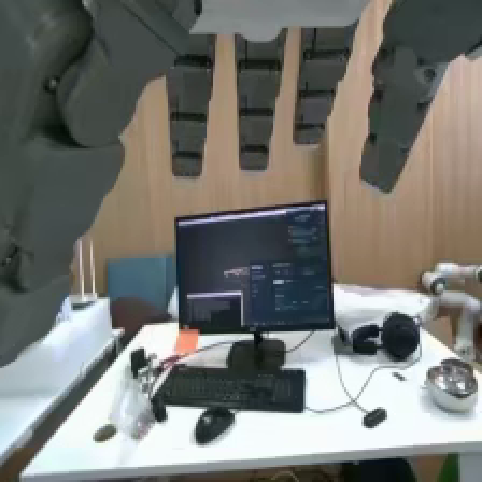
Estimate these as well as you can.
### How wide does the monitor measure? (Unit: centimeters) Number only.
52.8

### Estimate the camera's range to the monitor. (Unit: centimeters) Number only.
102.7

